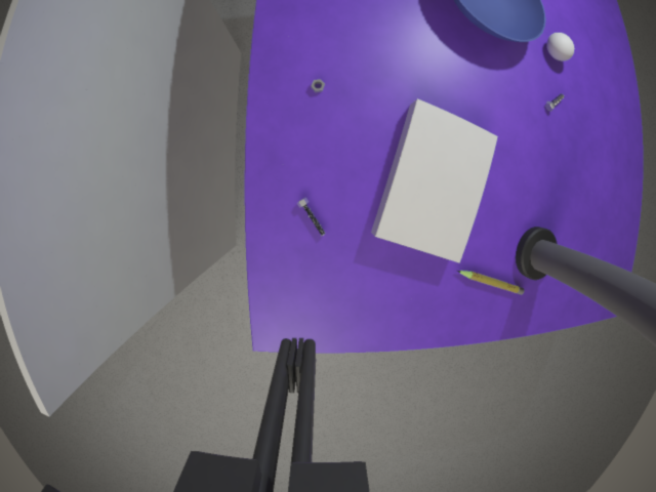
From the viewpoint of this photo, the bolt at (311, 215) is 39 cm away.
Of the two, the box at (435, 182) and the marker at (492, 282), the farther is the marker.
Seen from the camera, the ball at (560, 46) lies at a depth of 31 cm.
The direct distance between the ball at (560, 46) and the box at (435, 182) works out to 36 cm.
Looking at the point at (54, 377) and the point at (438, 29), the camera sits closer to the point at (54, 377).
The point at (142, 60) is more remote from the camera than the point at (81, 262) by 9 cm.
